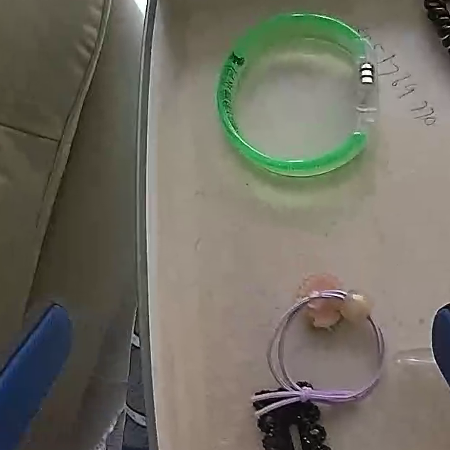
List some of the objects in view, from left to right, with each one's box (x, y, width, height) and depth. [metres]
1. green bracelet: [216, 13, 162, 164], 0.204 m
2. purple hair tie: [253, 290, 132, 128], 0.169 m

